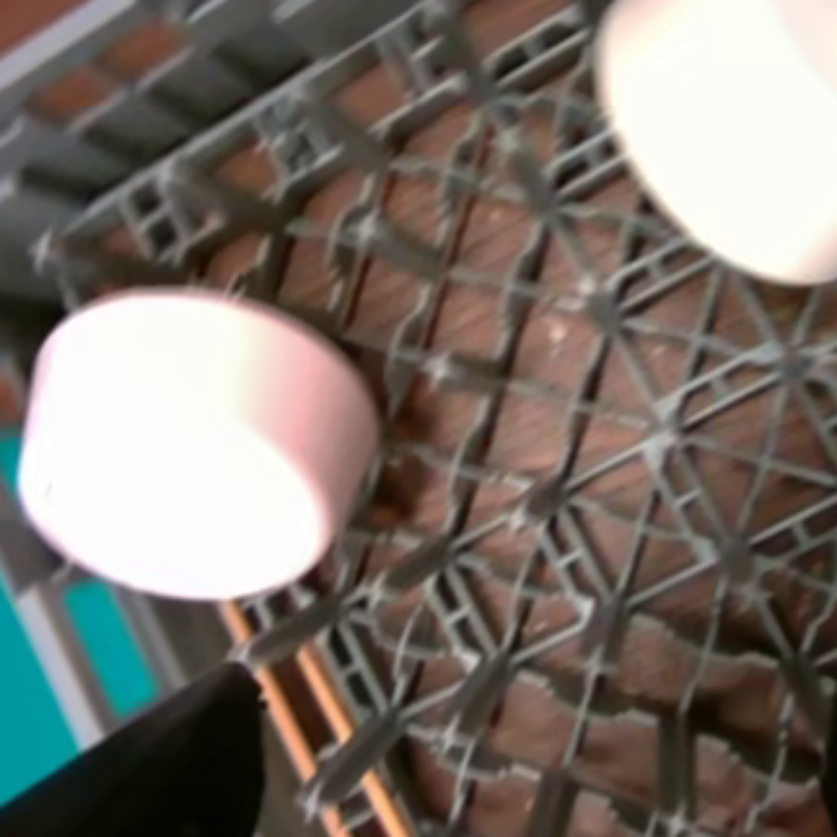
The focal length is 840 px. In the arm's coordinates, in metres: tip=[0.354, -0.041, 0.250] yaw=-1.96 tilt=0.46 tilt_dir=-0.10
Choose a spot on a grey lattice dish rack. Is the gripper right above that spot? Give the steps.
Grey lattice dish rack: pixel (700, 509)
Going straight down, the gripper lands at: (628, 495)
Offset right in the image ≈ 0.028 m
Offset up in the image ≈ -0.005 m
Image right, in the arm's axes = (cos(yaw), sin(yaw)) = (cos(-1.96), sin(-1.96)) = (-0.379, -0.925)
Image up, in the arm's axes = (-sin(yaw), cos(yaw)) = (0.925, -0.379)
Move = offset right * image right + offset up * image up = 0.028 * (-0.379, -0.925) + (-0.005) * (0.925, -0.379) = (-0.015, -0.024) m
Goal = tip + move = (0.354, -0.041) + (-0.015, -0.024) = (0.339, -0.065) m
Distance to move = sqrt((-0.015)^2 + (-0.024)^2) = 0.028 m
Lined up (within 0.02 m)? 0.028 >= 0.02, so no
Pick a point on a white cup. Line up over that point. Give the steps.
White cup: pixel (776, 73)
Going straight down, the gripper lands at: (628, 495)
Offset right in the image ≈ 0.042 m
Offset up in the image ≈ 0.123 m
Image right, in the arm's axes = (cos(yaw), sin(yaw)) = (cos(-1.96), sin(-1.96)) = (-0.379, -0.925)
Image up, in the arm's axes = (-sin(yaw), cos(yaw)) = (0.925, -0.379)
Move = offset right * image right + offset up * image up = 0.042 * (-0.379, -0.925) + 0.123 * (0.925, -0.379) = (0.098, -0.085) m
Goal = tip + move = (0.354, -0.041) + (0.098, -0.085) = (0.452, -0.126) m
Distance to move = sqrt(0.098^2 + (-0.085)^2) = 0.130 m
Already lined up (within 0.02 m)? 0.130 >= 0.02, so no
